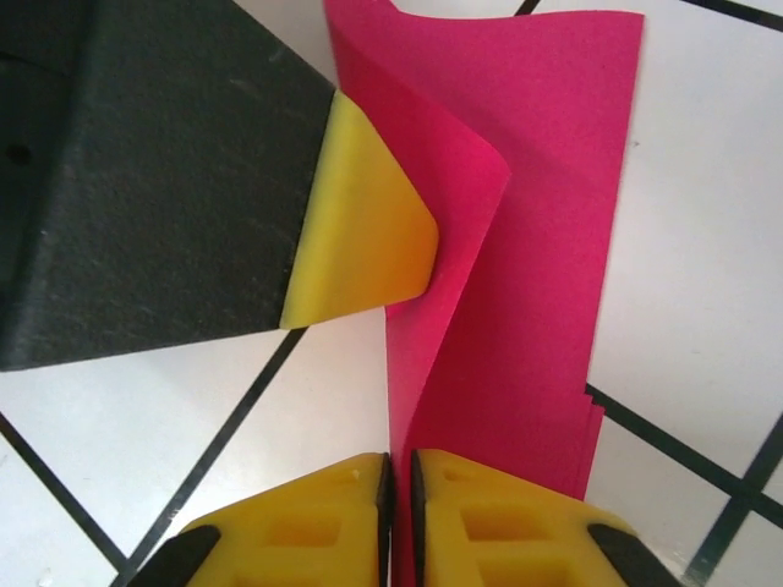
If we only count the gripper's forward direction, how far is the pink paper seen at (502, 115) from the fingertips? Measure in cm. 6.4
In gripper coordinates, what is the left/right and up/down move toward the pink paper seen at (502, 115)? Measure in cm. 2.6 right, then 5.9 up
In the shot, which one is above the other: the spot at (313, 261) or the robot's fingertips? the spot at (313, 261)
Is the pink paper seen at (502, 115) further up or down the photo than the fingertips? up
